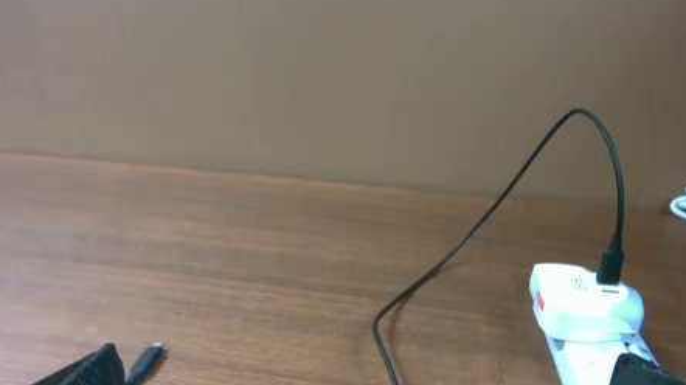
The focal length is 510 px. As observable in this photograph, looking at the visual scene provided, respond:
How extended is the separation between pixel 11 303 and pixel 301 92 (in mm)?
354

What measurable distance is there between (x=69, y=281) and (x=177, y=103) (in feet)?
0.897

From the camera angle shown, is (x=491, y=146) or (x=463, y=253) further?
(x=491, y=146)

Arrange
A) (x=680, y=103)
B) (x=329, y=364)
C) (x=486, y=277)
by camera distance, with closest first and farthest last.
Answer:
1. (x=329, y=364)
2. (x=486, y=277)
3. (x=680, y=103)

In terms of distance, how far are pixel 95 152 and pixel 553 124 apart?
0.584 m

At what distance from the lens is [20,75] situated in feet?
2.138

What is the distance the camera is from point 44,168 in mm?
653

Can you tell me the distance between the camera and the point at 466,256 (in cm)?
48.3

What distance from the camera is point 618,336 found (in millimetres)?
329

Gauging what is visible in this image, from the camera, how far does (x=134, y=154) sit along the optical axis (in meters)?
0.676

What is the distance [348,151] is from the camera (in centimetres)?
62.4

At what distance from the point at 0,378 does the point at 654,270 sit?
0.538 meters

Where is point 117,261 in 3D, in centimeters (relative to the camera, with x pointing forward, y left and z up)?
(46.3, 20.4, -6.3)

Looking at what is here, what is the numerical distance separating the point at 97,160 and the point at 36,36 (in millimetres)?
164

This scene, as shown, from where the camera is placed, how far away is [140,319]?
39.2cm

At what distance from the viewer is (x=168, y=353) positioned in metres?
0.360

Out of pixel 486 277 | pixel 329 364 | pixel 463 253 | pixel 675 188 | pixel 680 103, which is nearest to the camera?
pixel 329 364

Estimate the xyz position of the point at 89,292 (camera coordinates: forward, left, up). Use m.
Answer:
(0.422, 0.208, -0.082)

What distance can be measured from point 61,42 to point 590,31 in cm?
61.2

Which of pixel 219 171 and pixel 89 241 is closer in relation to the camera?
pixel 89 241

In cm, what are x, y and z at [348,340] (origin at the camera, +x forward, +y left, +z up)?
(37.4, -0.4, -11.0)

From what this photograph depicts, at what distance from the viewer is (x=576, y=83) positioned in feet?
1.780

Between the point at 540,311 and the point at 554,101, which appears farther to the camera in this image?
the point at 554,101
